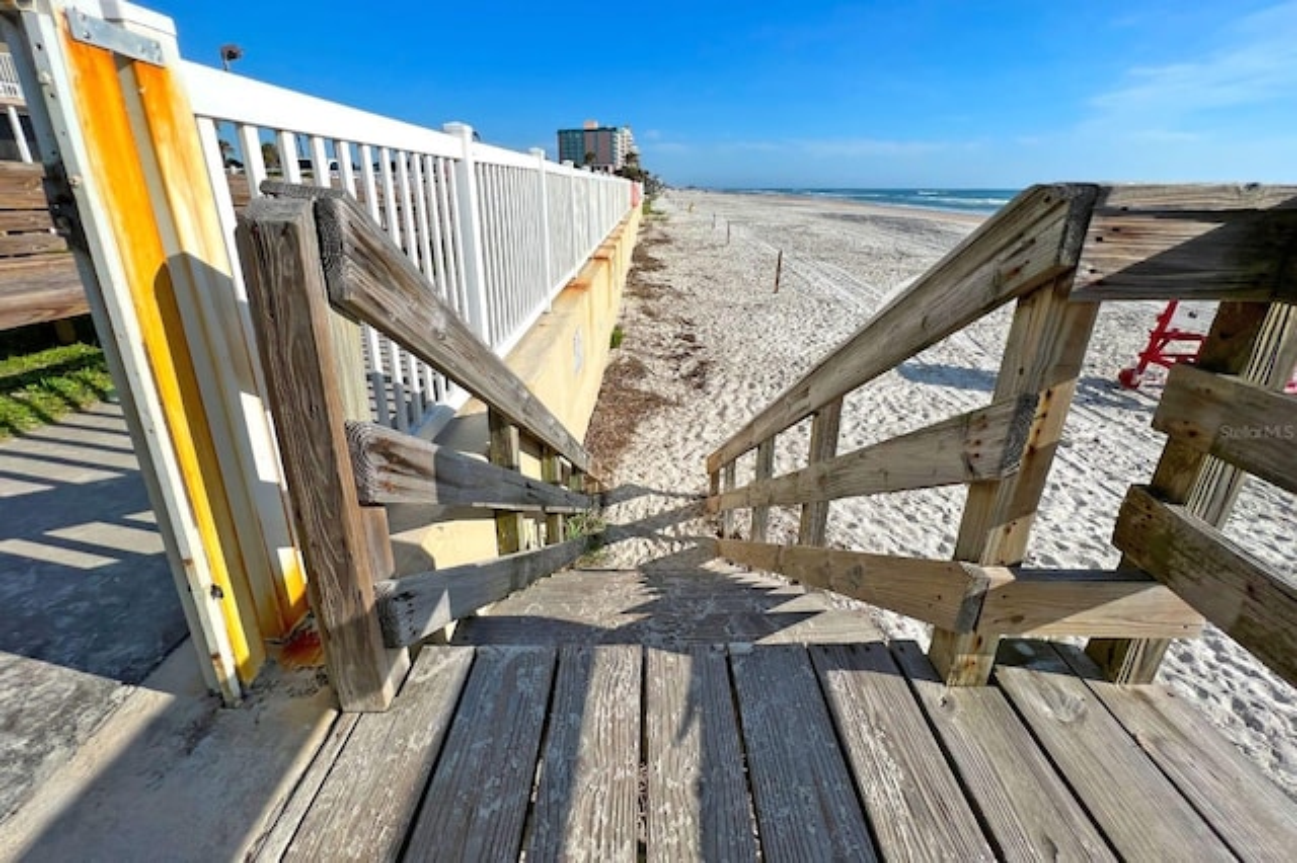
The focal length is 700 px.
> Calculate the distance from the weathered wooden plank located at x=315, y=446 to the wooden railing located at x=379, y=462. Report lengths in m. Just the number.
0.14
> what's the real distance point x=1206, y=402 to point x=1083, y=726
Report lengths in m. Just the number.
0.85
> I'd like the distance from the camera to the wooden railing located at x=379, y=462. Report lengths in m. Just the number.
1.59
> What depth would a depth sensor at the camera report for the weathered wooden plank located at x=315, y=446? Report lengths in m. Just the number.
1.50
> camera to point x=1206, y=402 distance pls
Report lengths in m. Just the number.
1.49
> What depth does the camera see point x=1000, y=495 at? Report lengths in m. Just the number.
1.65
